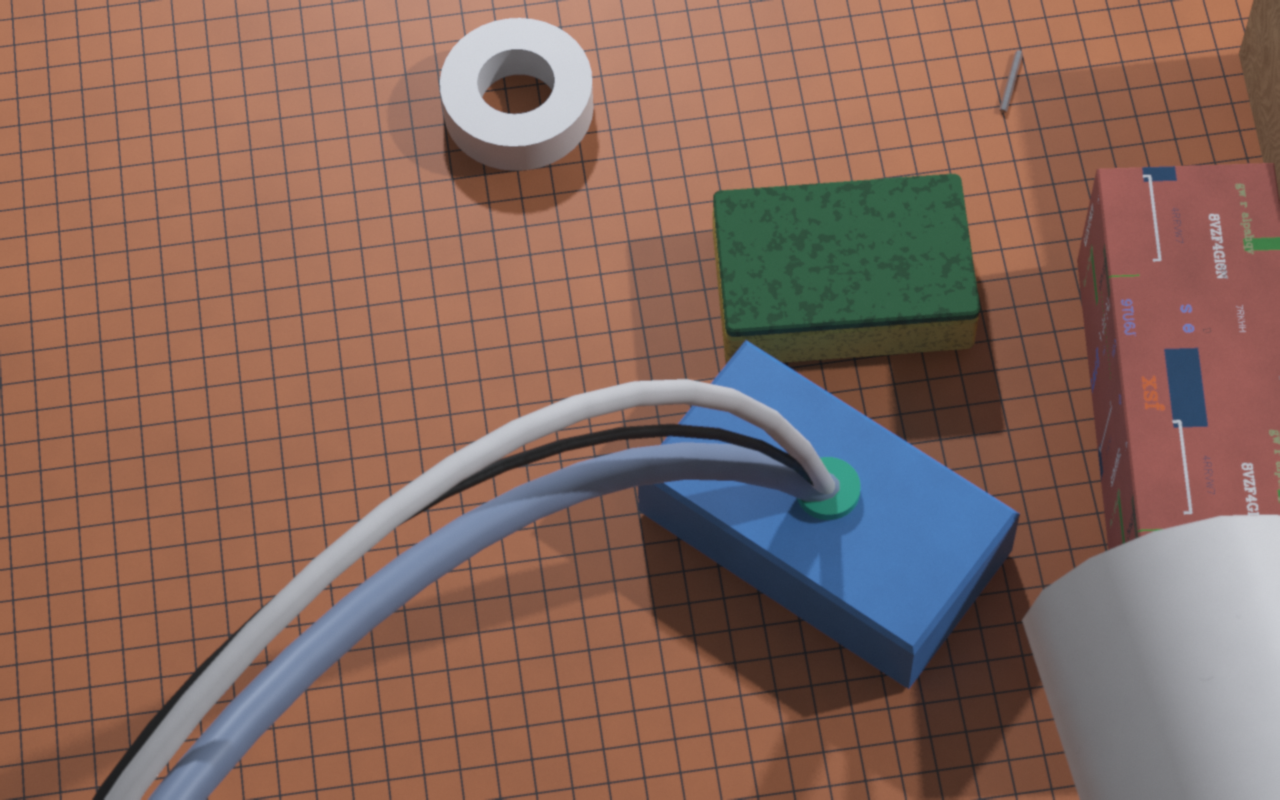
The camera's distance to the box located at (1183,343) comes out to 1.146 meters.
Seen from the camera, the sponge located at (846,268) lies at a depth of 1.210 meters.
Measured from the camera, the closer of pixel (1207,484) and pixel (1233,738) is pixel (1233,738).
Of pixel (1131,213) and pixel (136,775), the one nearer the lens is pixel (136,775).
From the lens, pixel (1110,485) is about 1.175 meters away.
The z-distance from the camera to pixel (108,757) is 1.155 meters.
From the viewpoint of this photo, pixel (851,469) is 1.158 meters away.
